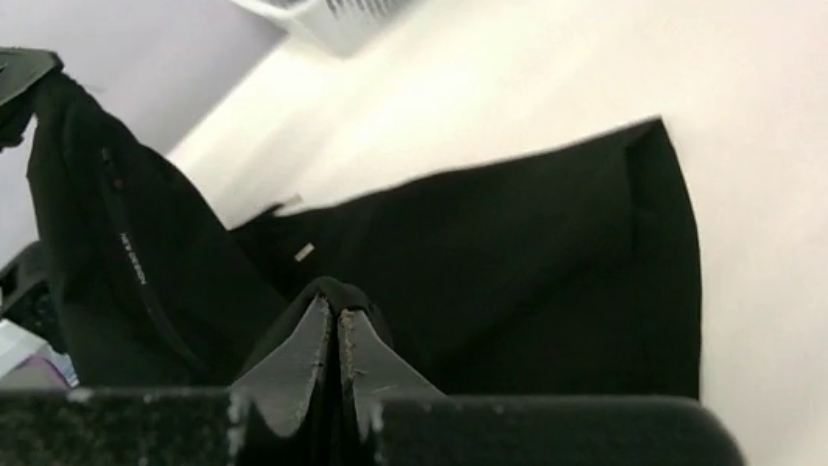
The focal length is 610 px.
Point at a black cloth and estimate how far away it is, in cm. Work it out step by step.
Position in the image: (534, 275)
Opposite edges: (39, 229), (697, 249)
Apparent size = sqrt((697 - 39)^2 + (249 - 229)^2) = 658 px
Real size: about 42.1 cm
Distance = focal length * real size / apparent size = 610 * 42.1 / 658 = 39.0 cm
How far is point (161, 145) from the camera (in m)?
0.908
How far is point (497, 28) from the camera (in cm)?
62.6
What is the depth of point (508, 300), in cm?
42.7
